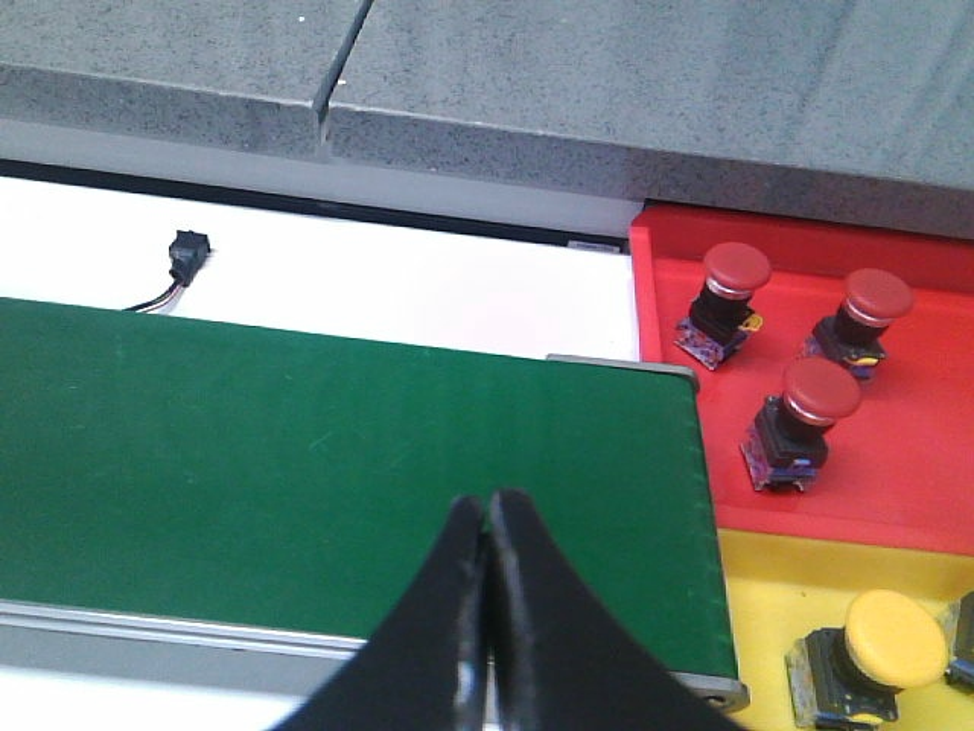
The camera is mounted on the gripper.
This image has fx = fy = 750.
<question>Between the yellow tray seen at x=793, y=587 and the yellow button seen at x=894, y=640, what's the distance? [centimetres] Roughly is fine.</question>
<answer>9</answer>
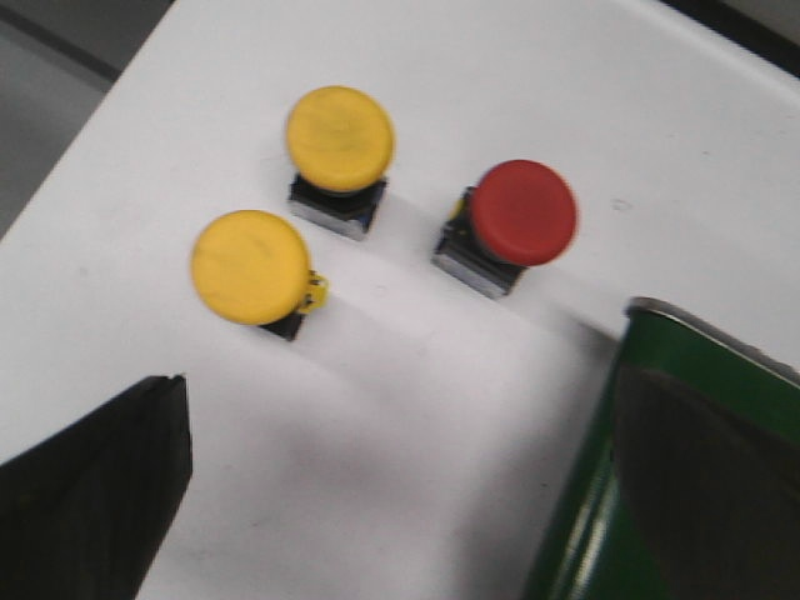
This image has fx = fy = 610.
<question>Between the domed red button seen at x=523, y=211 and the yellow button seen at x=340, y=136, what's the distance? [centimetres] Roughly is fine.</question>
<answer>7</answer>
